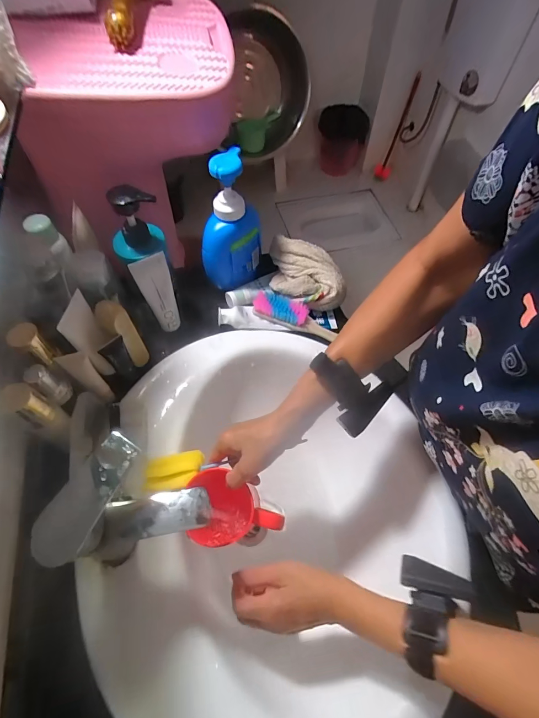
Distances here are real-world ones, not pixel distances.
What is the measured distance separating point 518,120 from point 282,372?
421 mm

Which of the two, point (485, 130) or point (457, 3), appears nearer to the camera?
point (457, 3)

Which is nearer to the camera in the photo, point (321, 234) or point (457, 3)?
point (457, 3)

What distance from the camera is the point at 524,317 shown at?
23.2cm

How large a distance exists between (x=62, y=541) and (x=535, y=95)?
1.593 ft

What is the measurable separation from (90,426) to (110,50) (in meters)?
0.45

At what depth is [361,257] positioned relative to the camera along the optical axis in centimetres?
189.5

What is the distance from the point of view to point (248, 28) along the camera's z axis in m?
1.54

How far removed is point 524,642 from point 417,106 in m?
2.34

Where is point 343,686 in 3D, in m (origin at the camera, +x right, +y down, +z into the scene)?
(0.080, 0.355, 0.385)

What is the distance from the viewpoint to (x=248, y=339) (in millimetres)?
592

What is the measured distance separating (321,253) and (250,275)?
0.13 meters

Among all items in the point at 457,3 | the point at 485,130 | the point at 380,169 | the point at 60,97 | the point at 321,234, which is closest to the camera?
the point at 60,97

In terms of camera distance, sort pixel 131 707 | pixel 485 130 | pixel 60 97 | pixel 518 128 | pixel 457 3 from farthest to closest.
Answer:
pixel 485 130 → pixel 457 3 → pixel 60 97 → pixel 131 707 → pixel 518 128

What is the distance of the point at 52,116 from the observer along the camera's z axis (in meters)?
0.42

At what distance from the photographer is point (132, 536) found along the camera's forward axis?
343mm

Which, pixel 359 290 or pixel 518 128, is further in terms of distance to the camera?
pixel 359 290

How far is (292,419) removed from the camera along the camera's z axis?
391 millimetres

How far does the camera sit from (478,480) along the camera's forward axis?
291mm

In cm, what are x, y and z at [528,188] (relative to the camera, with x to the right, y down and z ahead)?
(16.6, -10.9, 23.6)

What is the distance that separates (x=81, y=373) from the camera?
472 mm

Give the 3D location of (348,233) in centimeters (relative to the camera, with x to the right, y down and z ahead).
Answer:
(43.8, -68.9, 201.5)

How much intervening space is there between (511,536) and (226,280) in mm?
513
